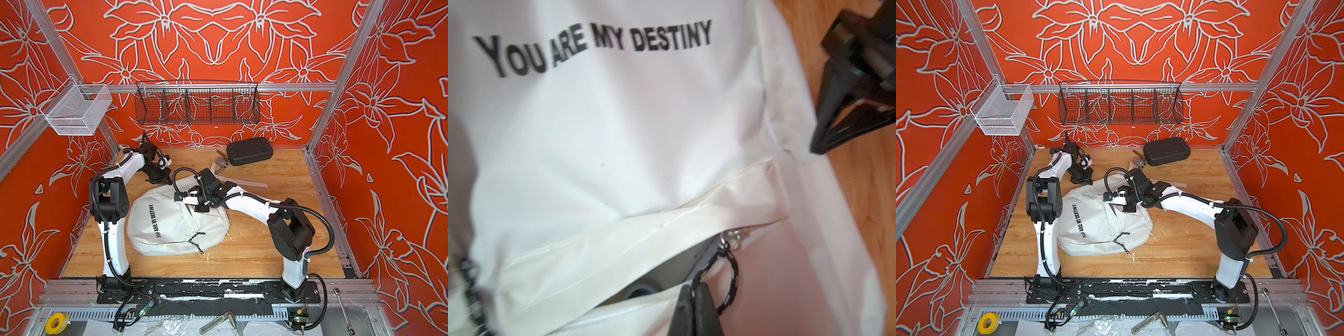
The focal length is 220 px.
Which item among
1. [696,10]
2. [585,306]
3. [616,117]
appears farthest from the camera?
[696,10]

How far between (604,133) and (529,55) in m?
0.07

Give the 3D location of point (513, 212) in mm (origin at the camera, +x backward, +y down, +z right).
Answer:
(-149, 26, -99)

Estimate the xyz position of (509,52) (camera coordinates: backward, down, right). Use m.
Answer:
(-0.163, -0.074, -0.110)

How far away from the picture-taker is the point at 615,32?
165mm

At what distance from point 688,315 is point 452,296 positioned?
0.495ft

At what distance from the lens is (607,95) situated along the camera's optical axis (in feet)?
0.50

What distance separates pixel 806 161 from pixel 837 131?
0.04 m

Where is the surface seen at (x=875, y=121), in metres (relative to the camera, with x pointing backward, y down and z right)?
(-0.164, -0.036, 0.169)

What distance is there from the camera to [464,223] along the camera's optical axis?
15.3cm

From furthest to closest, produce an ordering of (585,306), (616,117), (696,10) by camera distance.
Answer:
(696,10) → (616,117) → (585,306)

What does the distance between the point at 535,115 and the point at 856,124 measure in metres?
0.25

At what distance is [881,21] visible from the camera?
5.10 inches

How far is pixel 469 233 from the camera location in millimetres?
153

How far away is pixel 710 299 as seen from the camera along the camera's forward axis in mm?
79

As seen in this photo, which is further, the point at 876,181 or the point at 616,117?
the point at 876,181

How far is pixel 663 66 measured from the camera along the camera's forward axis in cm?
17.1

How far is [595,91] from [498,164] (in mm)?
77

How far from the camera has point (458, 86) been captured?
15.6 centimetres

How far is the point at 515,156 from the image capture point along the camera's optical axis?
15.6 centimetres

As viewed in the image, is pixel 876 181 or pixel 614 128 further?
pixel 876 181

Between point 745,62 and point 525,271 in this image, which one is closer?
point 525,271
